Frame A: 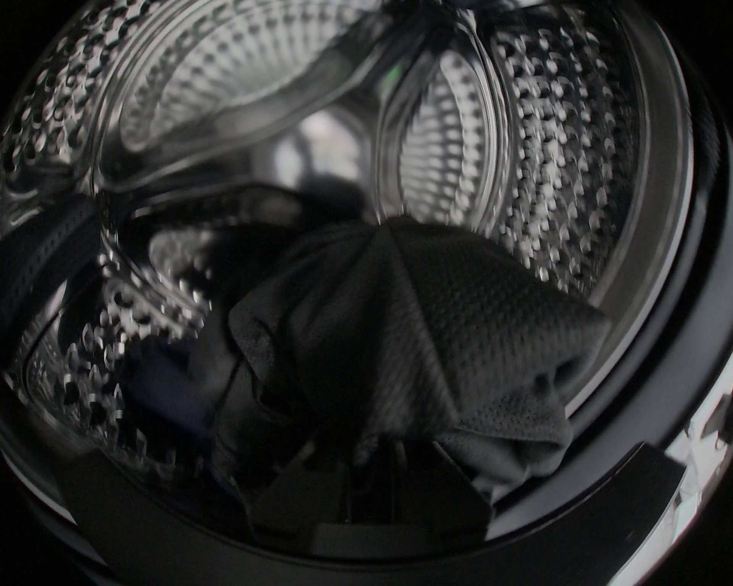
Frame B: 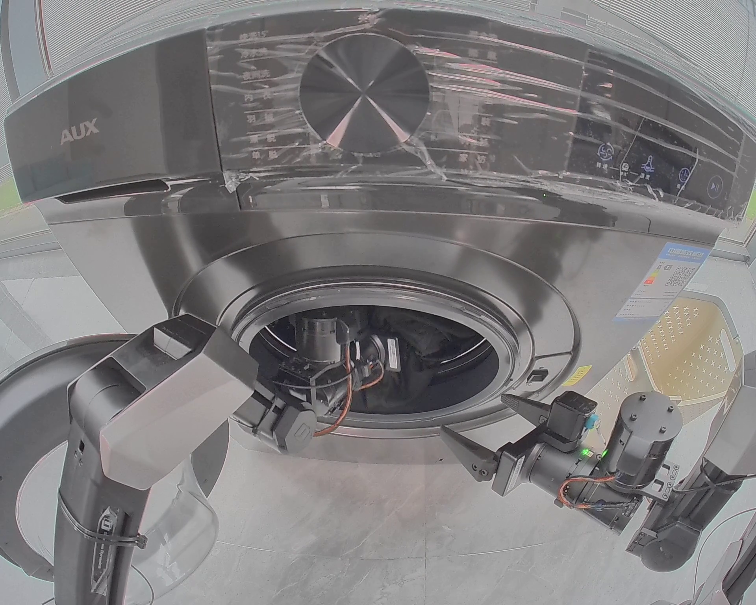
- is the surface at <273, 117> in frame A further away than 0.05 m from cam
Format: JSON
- {"value": true}
